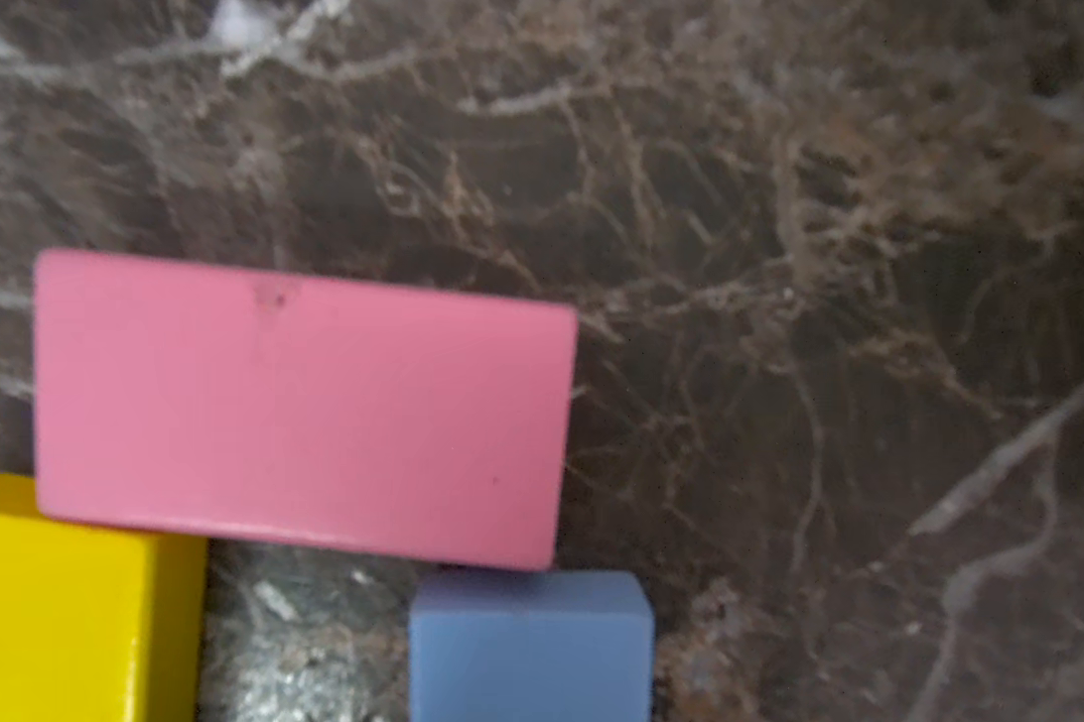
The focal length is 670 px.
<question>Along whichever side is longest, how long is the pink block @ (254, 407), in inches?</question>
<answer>2.4</answer>
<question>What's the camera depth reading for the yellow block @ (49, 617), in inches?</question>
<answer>3.1</answer>
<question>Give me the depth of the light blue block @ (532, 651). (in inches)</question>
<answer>3.1</answer>
